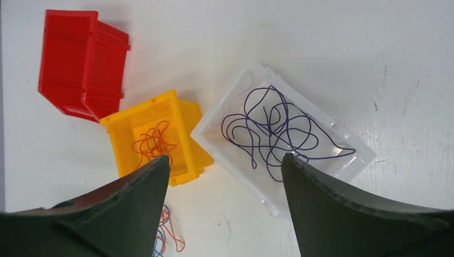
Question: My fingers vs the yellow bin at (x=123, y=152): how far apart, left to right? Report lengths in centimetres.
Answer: left by 17.7

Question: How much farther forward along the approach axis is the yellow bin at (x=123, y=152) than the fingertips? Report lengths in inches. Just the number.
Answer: 5.5

